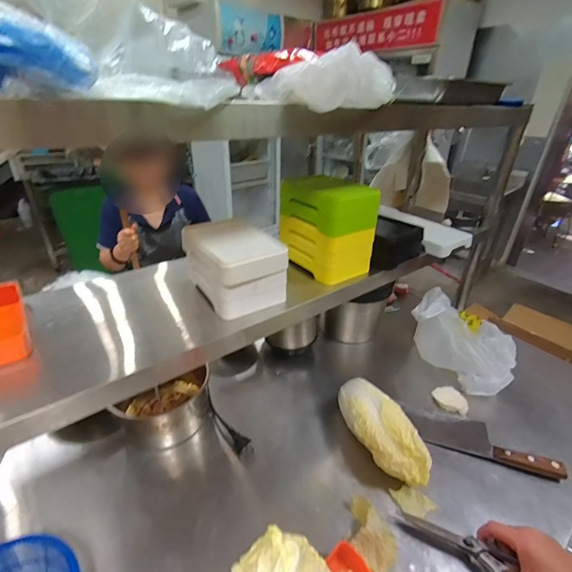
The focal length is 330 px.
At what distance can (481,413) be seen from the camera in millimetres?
725

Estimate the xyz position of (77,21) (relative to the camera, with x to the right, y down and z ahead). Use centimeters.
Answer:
(-21.7, -27.5, 34.1)

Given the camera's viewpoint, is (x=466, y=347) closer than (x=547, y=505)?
No

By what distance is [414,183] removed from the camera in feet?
3.52

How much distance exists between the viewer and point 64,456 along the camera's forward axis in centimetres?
63.2

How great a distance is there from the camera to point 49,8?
0.33 m

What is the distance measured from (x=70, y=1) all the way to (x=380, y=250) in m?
0.56

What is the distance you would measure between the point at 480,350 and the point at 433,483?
13.13 inches

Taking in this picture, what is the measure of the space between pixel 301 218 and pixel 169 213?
36.75 inches

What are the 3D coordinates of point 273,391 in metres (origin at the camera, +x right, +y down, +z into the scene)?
(-0.027, 0.238, 0.737)

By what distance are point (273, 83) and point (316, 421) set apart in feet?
2.04

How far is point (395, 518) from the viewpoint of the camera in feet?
1.75

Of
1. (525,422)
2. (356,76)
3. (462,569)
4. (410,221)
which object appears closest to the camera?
(356,76)

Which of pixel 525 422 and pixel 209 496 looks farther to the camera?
pixel 525 422

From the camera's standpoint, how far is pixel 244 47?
2.34 meters

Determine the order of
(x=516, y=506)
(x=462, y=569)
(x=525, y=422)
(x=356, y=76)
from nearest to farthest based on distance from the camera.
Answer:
(x=356, y=76)
(x=462, y=569)
(x=516, y=506)
(x=525, y=422)

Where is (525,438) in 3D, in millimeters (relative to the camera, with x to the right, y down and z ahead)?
(495, 316, 679)

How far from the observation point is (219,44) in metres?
2.32

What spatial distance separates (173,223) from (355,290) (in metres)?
0.93

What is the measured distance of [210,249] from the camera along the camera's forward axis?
0.49 meters

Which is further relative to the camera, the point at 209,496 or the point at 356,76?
the point at 209,496

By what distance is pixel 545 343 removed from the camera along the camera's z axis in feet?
5.79

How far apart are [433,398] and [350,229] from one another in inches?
17.72
